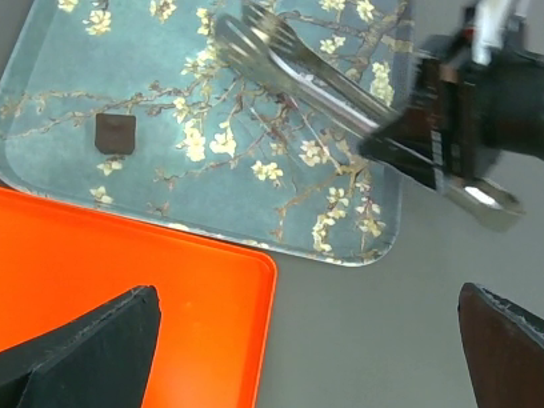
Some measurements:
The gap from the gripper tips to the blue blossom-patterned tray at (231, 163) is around 270 mm.
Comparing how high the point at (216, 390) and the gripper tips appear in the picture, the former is lower.
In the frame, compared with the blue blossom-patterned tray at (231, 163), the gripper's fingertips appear lower.
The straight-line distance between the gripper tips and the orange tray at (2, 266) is 270 mm.
